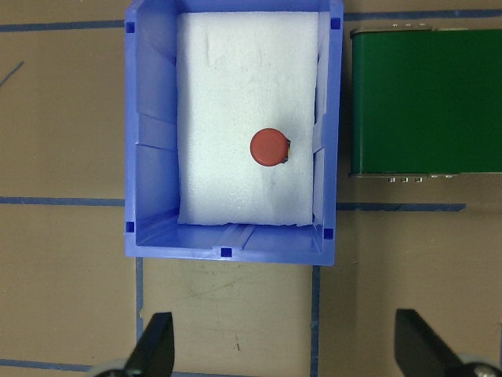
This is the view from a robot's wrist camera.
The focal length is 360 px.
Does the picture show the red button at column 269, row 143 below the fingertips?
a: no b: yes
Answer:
a
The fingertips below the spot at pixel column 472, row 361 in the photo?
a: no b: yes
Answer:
a
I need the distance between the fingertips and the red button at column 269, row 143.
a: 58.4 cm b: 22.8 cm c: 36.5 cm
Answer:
b
